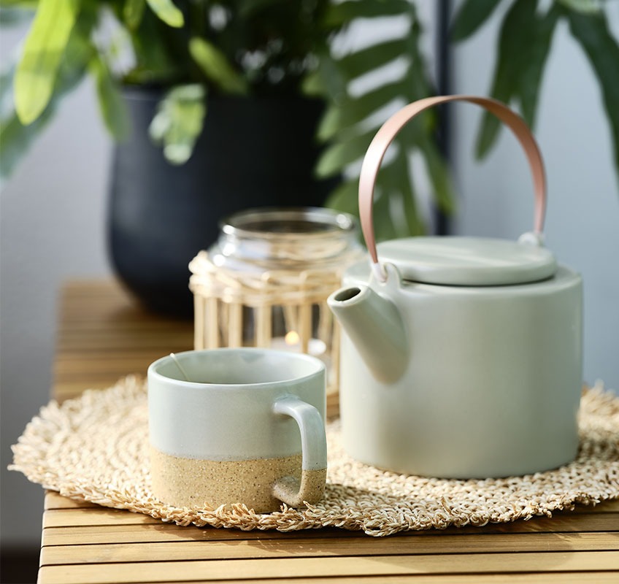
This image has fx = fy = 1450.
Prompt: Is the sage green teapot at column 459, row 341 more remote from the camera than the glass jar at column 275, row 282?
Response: Nope

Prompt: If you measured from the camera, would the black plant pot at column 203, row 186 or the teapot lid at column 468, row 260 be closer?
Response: The teapot lid is nearer.

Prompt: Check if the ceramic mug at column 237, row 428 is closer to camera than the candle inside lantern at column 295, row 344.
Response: Yep

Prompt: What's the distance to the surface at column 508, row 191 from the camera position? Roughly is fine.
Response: About 139 cm from the camera.

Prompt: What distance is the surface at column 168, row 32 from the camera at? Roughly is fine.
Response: Its depth is about 119 cm.

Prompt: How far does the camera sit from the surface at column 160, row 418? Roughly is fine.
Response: Close to 77 cm.

